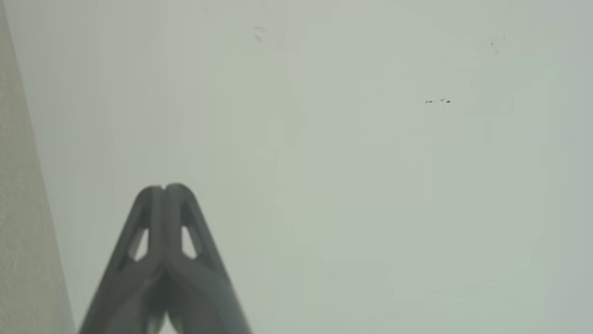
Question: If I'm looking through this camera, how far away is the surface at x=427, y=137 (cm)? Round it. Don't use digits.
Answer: Seventy-three centimetres.

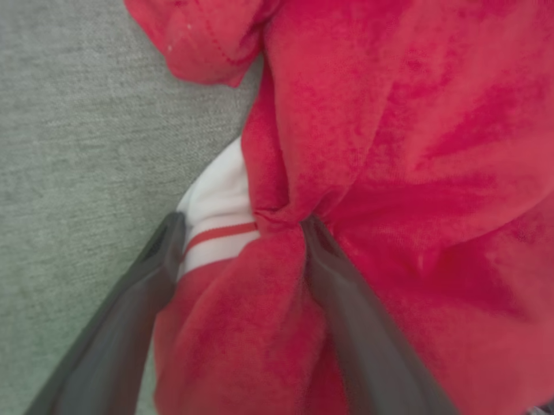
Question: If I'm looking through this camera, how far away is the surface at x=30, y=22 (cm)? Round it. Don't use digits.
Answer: Eight centimetres.

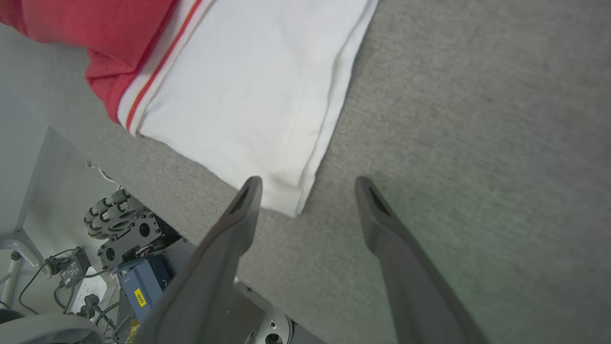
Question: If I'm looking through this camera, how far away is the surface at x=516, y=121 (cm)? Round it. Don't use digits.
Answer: Nine centimetres.

